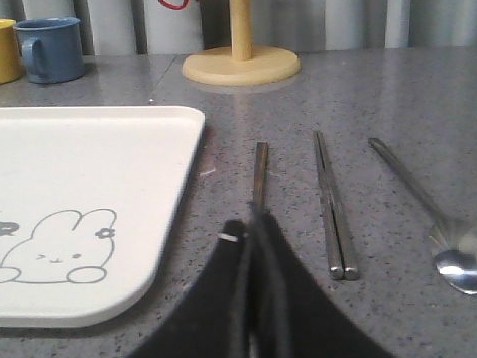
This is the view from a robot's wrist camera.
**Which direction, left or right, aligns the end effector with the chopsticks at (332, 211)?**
Right

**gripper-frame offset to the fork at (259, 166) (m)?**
0.008 meters right / 0.091 meters down / 0.234 meters forward

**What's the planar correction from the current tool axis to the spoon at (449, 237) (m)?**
0.112 meters right / 0.090 meters down

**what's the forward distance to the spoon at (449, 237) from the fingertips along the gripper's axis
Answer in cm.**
Around 14.3 centimeters

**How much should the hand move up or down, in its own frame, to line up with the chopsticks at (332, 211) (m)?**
0.091 meters down

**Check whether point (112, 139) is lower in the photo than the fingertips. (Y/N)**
N

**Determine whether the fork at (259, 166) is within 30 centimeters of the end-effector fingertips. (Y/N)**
Y

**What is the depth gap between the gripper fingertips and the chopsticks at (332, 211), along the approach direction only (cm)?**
Around 17.2 centimeters

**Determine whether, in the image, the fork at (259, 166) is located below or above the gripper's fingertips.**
Above

